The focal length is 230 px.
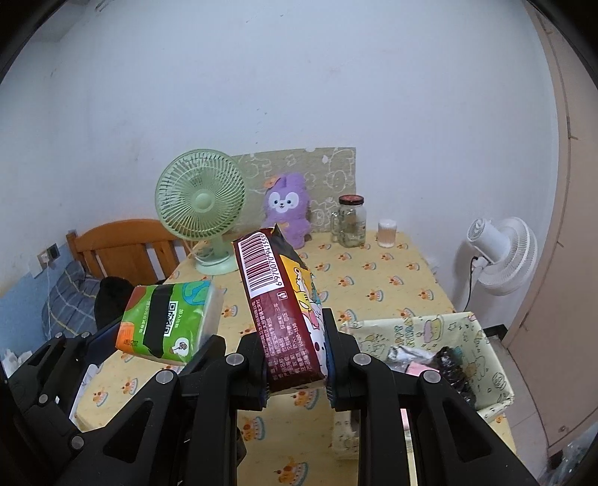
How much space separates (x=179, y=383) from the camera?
6.6 centimetres

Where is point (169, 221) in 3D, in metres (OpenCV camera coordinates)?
(-0.290, -0.081, 0.461)

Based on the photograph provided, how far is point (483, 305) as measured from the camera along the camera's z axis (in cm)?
88.9

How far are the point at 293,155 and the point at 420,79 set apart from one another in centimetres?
51.0

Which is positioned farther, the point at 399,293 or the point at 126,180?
the point at 126,180

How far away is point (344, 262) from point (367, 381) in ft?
1.762

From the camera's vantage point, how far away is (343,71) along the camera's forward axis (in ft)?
1.705

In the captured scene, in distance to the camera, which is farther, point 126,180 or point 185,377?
point 126,180

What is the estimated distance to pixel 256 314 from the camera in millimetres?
85

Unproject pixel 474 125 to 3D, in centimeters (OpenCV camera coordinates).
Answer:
(62.4, -46.7, 53.1)

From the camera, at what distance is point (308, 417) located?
0.254 metres

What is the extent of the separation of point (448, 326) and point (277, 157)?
2.102 feet

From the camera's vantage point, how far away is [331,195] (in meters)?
0.718

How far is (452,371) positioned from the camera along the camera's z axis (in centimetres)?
20.7

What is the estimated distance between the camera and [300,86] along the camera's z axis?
0.555m

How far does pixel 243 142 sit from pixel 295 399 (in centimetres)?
69.4

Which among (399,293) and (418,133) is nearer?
(399,293)
